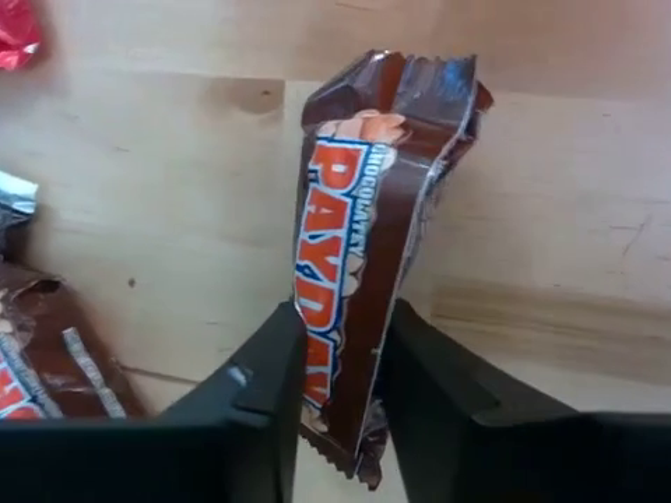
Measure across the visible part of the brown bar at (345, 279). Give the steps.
Real size ≈ 7.9 cm
Edges: (300, 432), (412, 56)
Size in the image = √((412 − 300)² + (432 − 56)²) = 392 px
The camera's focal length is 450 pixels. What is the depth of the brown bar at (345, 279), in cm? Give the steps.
Distance from the camera = focal length × real size / size in the image = 450 × 7.9 / 392 = 9.1 cm
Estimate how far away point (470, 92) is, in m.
0.082
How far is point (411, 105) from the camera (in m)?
0.085
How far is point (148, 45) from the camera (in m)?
0.122
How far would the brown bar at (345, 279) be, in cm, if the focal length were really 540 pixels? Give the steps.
Distance from the camera = focal length × real size / size in the image = 540 × 7.9 / 392 = 10.9 cm
